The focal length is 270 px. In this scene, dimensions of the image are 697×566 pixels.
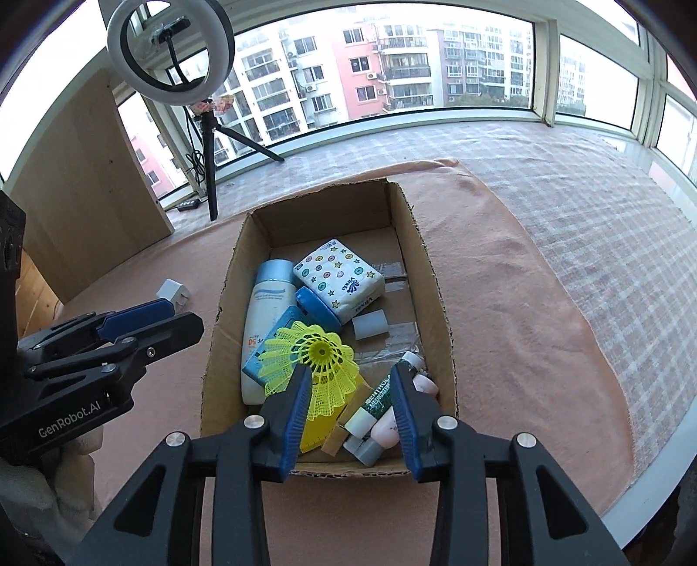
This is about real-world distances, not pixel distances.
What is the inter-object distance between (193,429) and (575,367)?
37.0 cm

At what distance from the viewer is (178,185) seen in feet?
1.75

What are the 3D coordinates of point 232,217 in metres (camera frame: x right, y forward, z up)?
(-0.193, 0.403, 0.140)

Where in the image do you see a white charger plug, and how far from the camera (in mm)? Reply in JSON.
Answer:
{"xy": [174, 294], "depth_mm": 298}

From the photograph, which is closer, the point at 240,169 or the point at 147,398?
the point at 147,398

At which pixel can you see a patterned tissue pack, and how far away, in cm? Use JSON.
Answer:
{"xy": [340, 279], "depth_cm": 23.2}

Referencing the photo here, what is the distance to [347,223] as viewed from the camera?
30.0cm

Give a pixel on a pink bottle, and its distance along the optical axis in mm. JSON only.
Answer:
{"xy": [387, 430], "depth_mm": 160}

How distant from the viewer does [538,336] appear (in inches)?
7.88

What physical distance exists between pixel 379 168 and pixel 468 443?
41.2cm

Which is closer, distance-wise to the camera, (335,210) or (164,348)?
(164,348)

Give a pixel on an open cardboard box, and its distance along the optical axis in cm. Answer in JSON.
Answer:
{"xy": [406, 208], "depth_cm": 23.2}

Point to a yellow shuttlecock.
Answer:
(314, 353)

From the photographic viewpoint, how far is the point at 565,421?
0.15 metres

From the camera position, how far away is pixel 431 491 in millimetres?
158

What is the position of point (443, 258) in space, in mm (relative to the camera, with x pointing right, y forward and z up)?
(98, 270, 46)

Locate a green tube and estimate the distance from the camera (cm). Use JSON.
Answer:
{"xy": [374, 400], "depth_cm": 17.2}

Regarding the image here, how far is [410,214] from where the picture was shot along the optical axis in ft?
0.73

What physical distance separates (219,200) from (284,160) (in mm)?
156

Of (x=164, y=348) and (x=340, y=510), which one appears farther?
(x=340, y=510)

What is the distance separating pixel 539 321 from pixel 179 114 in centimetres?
66.2

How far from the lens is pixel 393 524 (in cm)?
14.9

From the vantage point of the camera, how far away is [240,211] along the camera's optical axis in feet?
1.35
